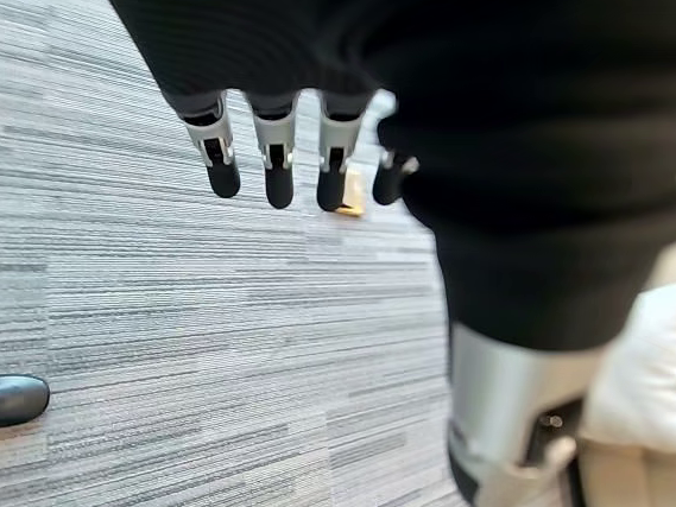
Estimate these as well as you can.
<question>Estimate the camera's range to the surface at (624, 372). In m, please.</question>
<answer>About 0.926 metres from the camera.</answer>
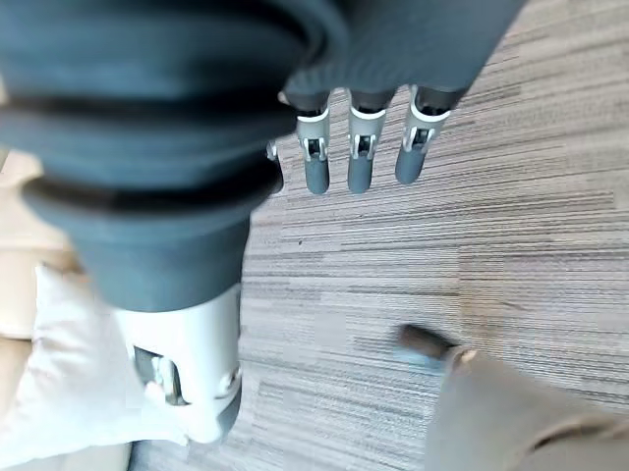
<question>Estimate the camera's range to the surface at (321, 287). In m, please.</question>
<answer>About 0.702 metres from the camera.</answer>
